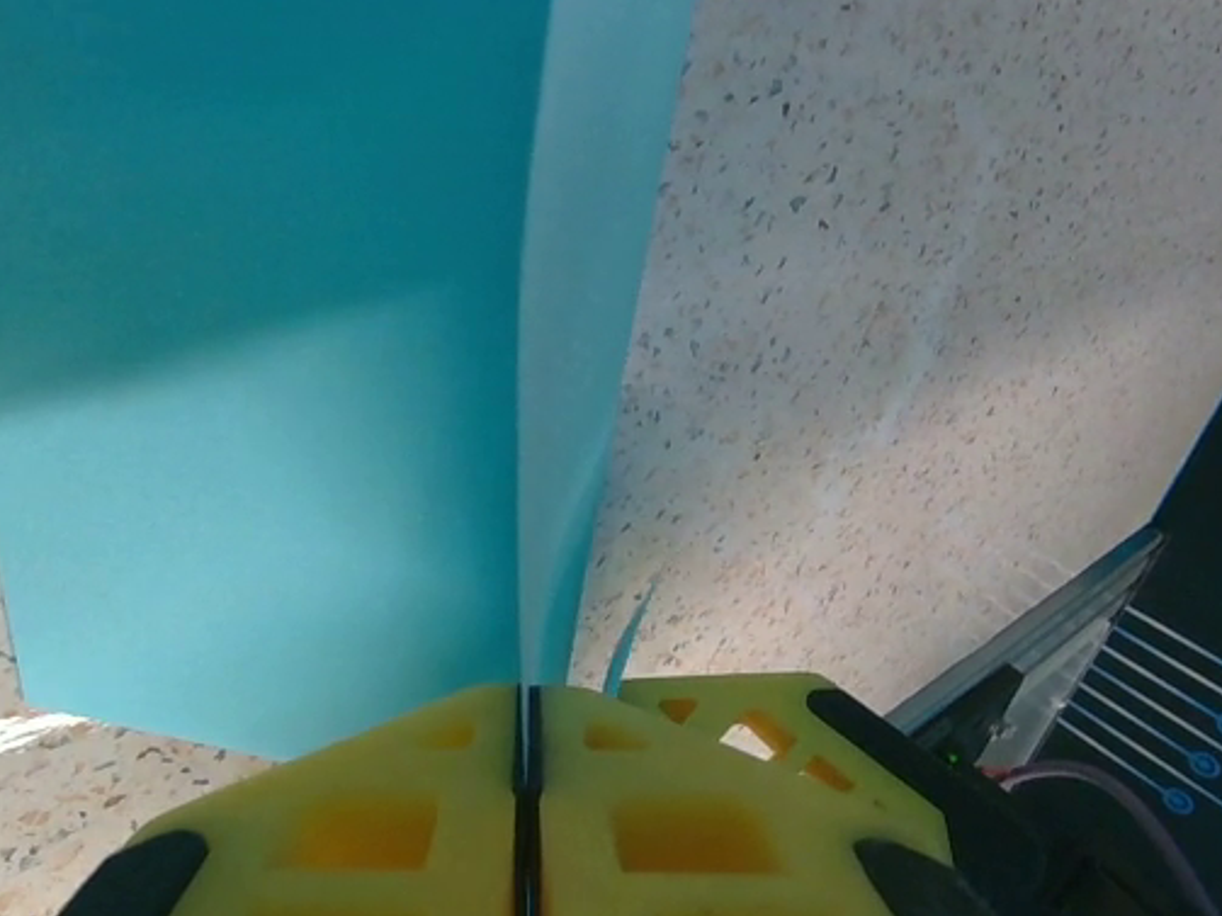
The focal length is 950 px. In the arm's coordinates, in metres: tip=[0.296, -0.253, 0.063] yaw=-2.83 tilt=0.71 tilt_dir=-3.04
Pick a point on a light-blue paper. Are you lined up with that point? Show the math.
Light-blue paper: pixel (290, 93)
Going straight down, the gripper lands at: (313, 509)
Error right in the image ≈ 0.005 m, ignoring height (the point only appears left of the landing spot because of the viewpoint)
Error up in the image ≈ 0.053 m
Image right, in the arm's axes = (cos(yaw), sin(yaw)) = (cos(-2.83), sin(-2.83)) = (-0.952, -0.307)
Image up, in the arm's axes = (-sin(yaw), cos(yaw)) = (0.307, -0.952)
Move = error right · image right + error up · image up = 0.005 · (-0.952, -0.307) + 0.053 · (0.307, -0.952) = (0.012, -0.052) m
Target = tip + move = (0.296, -0.253) + (0.012, -0.052) = (0.308, -0.305) m
Length of the move = √(0.012² + (-0.052)²) = 0.053 m
Lined up (within 0.02 m)? 0.053 ≥ 0.02, so no
